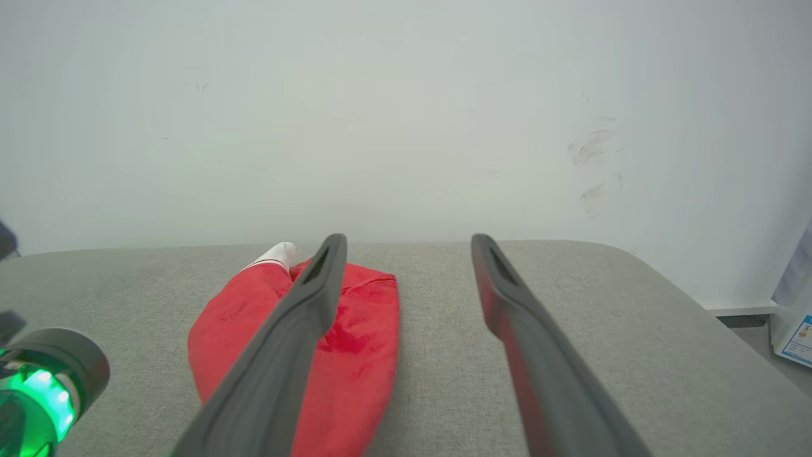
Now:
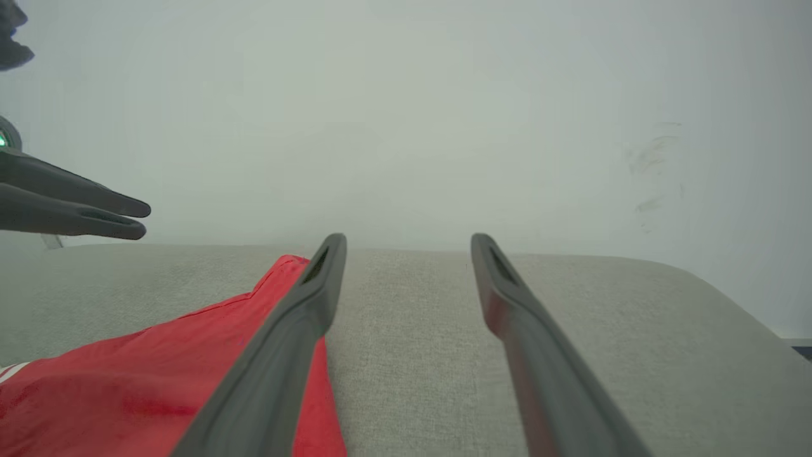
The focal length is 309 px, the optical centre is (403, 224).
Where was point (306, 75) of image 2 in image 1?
[268, 77]
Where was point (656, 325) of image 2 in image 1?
[587, 294]
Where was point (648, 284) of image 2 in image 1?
[585, 261]
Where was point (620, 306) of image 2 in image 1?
[558, 280]
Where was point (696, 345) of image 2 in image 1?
[619, 309]
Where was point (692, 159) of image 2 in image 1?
[627, 150]
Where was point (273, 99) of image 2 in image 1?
[235, 100]
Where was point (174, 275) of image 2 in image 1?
[142, 275]
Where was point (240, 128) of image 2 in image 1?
[203, 130]
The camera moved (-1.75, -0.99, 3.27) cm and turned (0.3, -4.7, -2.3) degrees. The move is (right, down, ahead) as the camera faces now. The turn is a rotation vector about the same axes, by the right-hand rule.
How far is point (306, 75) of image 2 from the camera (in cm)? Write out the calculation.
Same point in image 1: (268, 77)
Lens distortion: small
Without the rotation = (268, 77) rotated by (-0.3, 4.7, 2.3) degrees = (303, 79)
Parallax in y = 79 - 75 = 4 px, too small to triangulate
Depth by eye ≈ 54.7 cm
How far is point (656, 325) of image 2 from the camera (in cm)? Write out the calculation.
Same point in image 1: (587, 294)
Lens distortion: too large to triangulate
Depth by eye ≈ 30.0 cm
